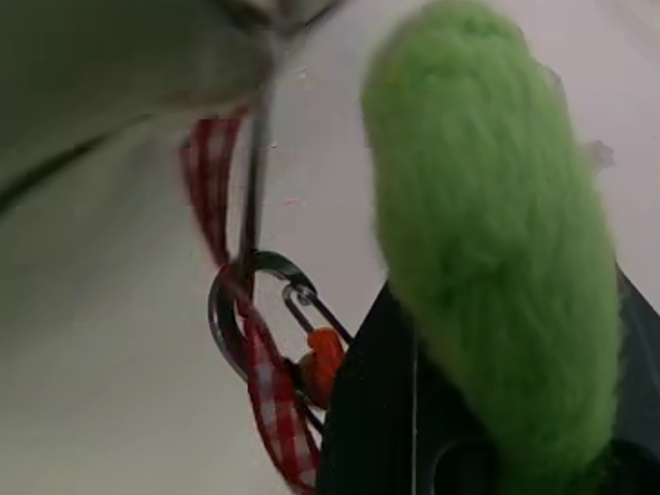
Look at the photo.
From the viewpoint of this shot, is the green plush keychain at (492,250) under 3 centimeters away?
No
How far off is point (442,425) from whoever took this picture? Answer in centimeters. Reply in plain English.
The depth is 6.2 centimeters.
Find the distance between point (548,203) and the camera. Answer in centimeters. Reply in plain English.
5.8 centimeters, roughly.
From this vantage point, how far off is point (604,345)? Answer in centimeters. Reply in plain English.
Depth: 6.1 centimeters.
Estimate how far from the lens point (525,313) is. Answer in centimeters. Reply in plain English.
The depth is 5.8 centimeters.
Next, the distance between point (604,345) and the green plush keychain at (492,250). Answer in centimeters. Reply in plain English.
approx 1.4 centimeters
